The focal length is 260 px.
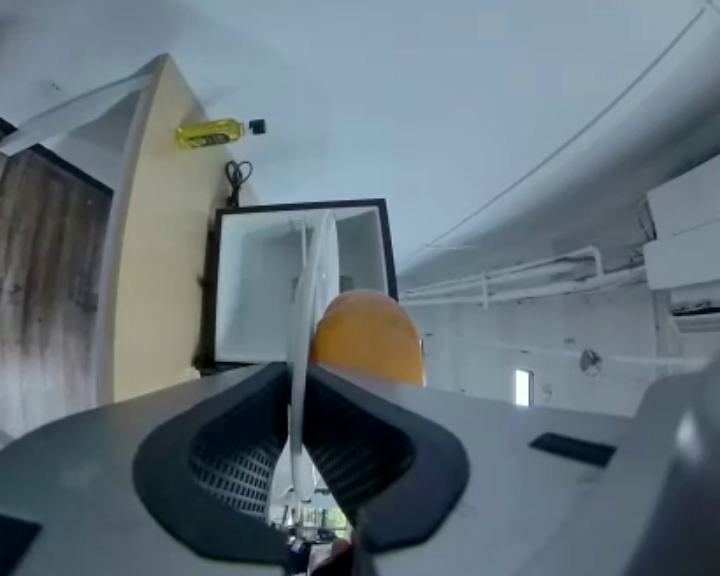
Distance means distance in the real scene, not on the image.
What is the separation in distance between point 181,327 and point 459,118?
963mm

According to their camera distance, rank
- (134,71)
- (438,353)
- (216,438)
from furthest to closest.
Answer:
(438,353)
(134,71)
(216,438)

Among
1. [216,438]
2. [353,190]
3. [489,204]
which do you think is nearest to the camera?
[216,438]

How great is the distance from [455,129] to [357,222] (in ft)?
1.57

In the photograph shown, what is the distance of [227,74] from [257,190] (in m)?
0.65

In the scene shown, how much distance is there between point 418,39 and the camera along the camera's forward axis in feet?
1.43

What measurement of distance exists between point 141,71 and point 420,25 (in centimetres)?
64.1

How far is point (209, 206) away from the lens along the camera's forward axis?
604 mm

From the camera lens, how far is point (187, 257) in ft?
1.62

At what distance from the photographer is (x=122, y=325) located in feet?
0.97

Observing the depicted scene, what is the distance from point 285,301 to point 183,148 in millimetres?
518

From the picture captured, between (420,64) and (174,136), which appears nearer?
(174,136)

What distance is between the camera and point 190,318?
517 millimetres

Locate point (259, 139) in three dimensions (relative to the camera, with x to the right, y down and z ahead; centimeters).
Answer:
(-30.4, -47.0, 70.8)

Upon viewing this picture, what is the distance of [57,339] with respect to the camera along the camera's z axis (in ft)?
2.03

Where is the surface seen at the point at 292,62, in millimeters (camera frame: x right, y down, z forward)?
(-124, -501, 447)

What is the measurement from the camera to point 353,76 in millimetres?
524

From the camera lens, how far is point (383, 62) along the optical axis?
19.37 inches

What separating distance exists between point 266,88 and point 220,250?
43.3 cm

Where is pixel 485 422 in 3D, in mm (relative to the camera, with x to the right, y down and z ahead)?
(34, 36, 70)

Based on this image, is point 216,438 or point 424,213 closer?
point 216,438

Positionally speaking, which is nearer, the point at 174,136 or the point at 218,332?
the point at 174,136

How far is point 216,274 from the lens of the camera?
22.82 inches
